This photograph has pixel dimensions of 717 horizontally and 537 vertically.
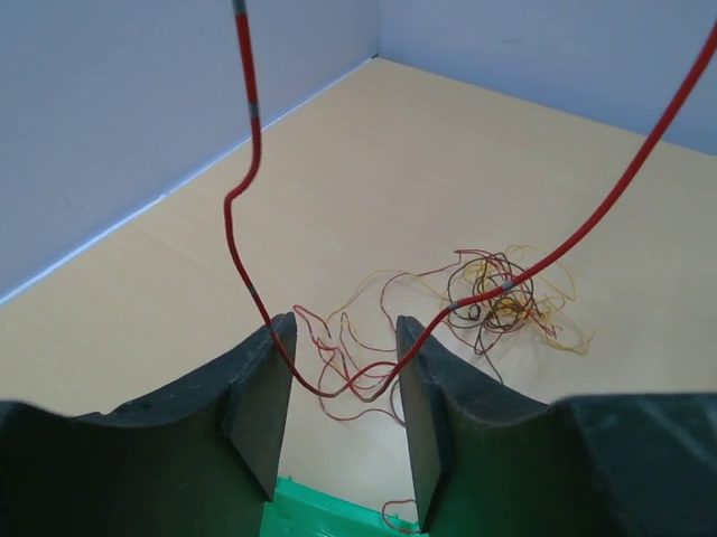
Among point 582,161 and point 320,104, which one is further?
point 320,104

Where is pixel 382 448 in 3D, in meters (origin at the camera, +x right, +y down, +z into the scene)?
(0.018, 0.150, 0.378)

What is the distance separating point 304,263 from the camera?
0.52m

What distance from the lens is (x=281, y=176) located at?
628 millimetres

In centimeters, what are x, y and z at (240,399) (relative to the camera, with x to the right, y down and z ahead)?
(-2.3, 2.4, 8.4)

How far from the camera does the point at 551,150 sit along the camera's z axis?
675mm

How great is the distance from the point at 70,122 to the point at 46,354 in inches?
9.68

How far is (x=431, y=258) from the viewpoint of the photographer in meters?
0.52

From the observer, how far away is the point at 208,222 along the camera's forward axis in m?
0.56

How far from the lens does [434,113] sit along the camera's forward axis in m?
0.74

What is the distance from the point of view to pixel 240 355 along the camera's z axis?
4.15 inches

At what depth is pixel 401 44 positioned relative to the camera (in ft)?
2.84

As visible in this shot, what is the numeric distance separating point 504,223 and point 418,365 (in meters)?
0.51

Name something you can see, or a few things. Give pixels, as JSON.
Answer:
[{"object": "red wire", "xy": [253, 118]}]

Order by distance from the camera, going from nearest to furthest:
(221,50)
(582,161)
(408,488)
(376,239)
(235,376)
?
(235,376) < (408,488) < (376,239) < (221,50) < (582,161)

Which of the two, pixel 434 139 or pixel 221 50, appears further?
pixel 434 139

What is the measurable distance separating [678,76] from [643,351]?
1.540 feet

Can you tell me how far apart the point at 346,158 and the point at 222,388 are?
60.7cm
